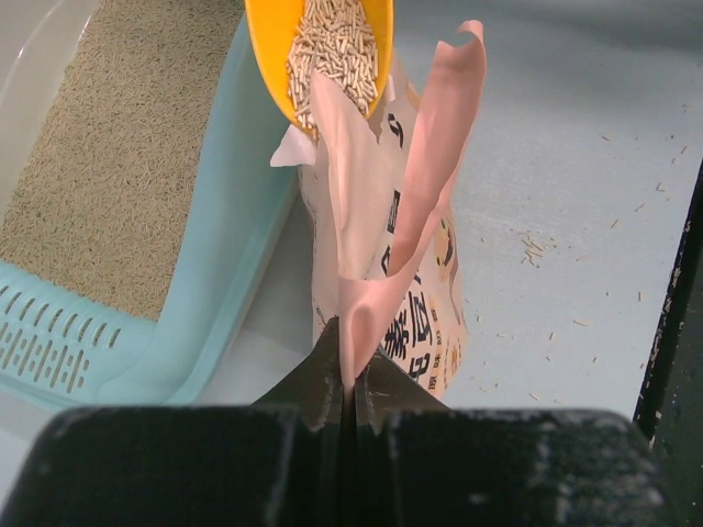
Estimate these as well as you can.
Seen from the camera, of point x=520, y=32 and point x=486, y=471 the further one is point x=520, y=32.
The depth gap between point x=290, y=176 and the farther point x=275, y=293 is 9 cm.
The photo places point x=580, y=93 at a depth of 39 cm.
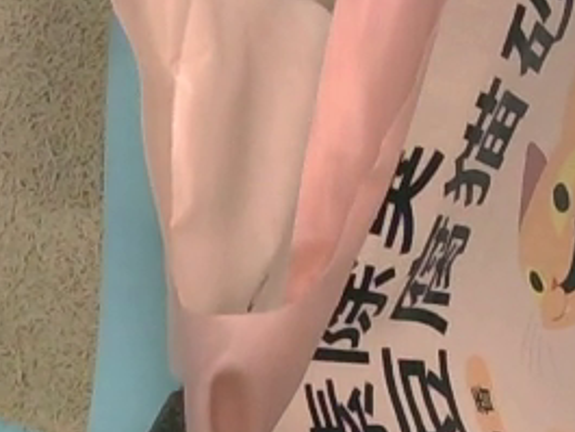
Seen from the camera, of point x=35, y=176 and point x=324, y=407 the further one is point x=35, y=176.
The depth gap between point x=452, y=259 and the farther point x=7, y=380 is 26 cm.
The photo places point x=504, y=90 at a depth of 20 cm.
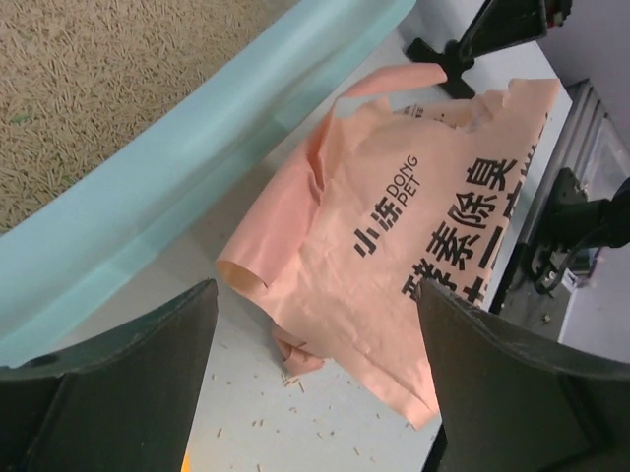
Seen from the camera, of point x=567, y=142 and point x=488, y=220 the further one is point x=567, y=142.
The depth gap between point x=142, y=283 and the farther point x=548, y=154 is 31 cm.
The photo places point x=402, y=237 at a depth of 19 cm.
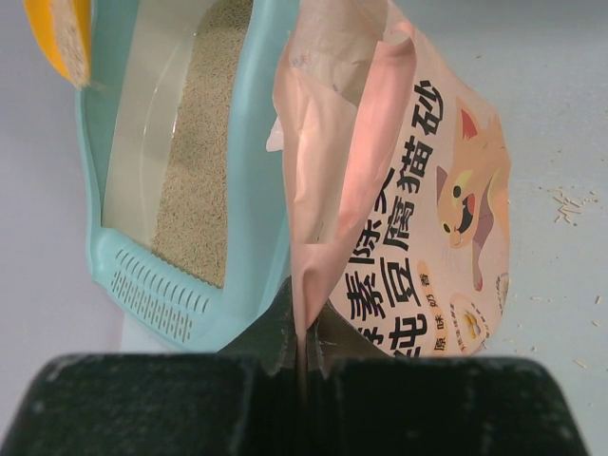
Seen from the camera, of point x=549, y=355 and point x=281, y=433 the further one is point x=549, y=355.
The photo places point x=590, y=50 at a depth of 29 cm.
